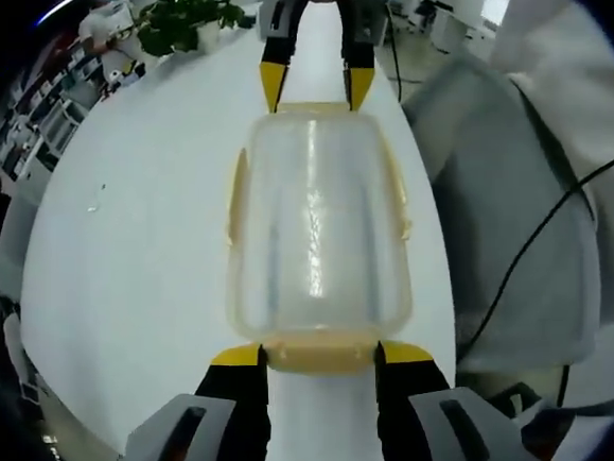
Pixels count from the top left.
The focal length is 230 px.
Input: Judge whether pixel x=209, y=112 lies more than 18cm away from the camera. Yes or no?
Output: yes
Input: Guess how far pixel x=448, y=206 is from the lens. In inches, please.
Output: Close to 11.3in.
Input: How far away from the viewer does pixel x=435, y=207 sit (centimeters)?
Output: Around 26.2cm.
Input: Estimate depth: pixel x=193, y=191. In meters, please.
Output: I'd estimate 0.288m.
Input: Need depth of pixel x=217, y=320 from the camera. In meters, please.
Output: About 0.220m from the camera.
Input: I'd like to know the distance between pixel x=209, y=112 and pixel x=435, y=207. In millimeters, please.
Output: Approximately 422mm.
